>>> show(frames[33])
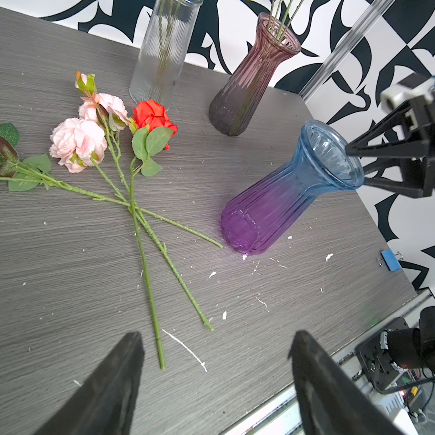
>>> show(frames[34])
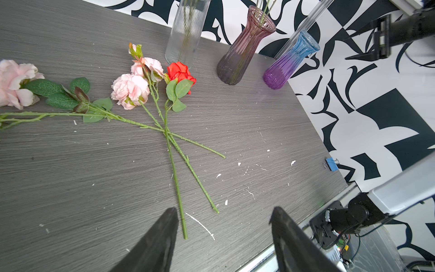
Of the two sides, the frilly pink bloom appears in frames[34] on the left.
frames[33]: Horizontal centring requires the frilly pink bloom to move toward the right.
